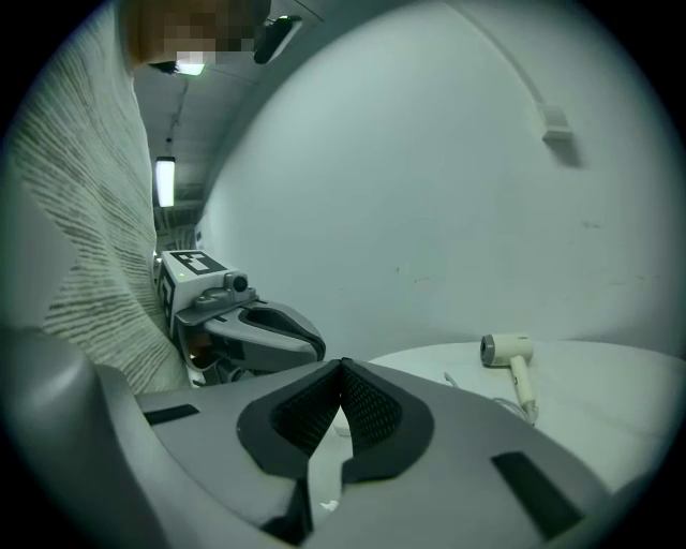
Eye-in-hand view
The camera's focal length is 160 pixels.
Compared with pixel (244,290), is pixel (450,174) closer to the camera? (yes/no)
no

Pixel (316,285) from pixel (319,267), distance, in centimetres? Tell me briefly.
roughly 9 centimetres

In the actual world, pixel (273,158) is how far from pixel (450,174), in centimetres? Tell me briefly.
roughly 85 centimetres

Checking: how far is pixel (316,285) from my camera right now, in centimetres? Tell me briefly.
Depth: 72 centimetres.

Does the gap between the lens and pixel (319,267) exceed 100 centimetres? (yes/no)
no

What distance is there between pixel (384,217) and pixel (210,236), in centimetres? Tell me briefly.
Close to 217 centimetres.

Report the depth value at pixel (210,236). Use centimetres. Tell me briefly.
It's 166 centimetres away.

